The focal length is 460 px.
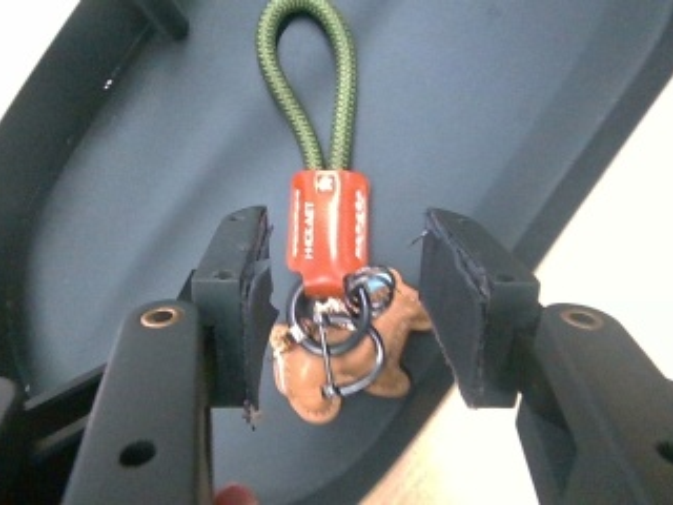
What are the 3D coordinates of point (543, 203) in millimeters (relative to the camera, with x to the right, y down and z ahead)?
(67, -16, 149)

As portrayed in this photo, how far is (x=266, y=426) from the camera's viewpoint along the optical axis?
0.154 m

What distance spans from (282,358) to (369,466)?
4.5 centimetres

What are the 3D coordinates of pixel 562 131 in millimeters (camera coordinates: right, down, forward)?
(74, -39, 151)

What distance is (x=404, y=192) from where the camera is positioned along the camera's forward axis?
0.508 ft

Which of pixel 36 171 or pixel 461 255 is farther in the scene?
pixel 36 171

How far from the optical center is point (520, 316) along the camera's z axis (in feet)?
0.261

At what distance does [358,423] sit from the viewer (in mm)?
152

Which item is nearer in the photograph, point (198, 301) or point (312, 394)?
point (198, 301)

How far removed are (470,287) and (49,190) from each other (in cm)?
15.3

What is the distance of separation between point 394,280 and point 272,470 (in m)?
0.077

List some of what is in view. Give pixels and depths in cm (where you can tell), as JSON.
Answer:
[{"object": "key ring", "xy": [327, 230]}, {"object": "dark oval tray", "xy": [133, 158], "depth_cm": 16.2}]

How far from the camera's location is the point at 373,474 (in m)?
0.149

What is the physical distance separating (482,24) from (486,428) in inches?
5.30

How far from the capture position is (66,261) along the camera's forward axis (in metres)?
0.162

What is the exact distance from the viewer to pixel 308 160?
0.504 ft

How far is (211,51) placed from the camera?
162 millimetres
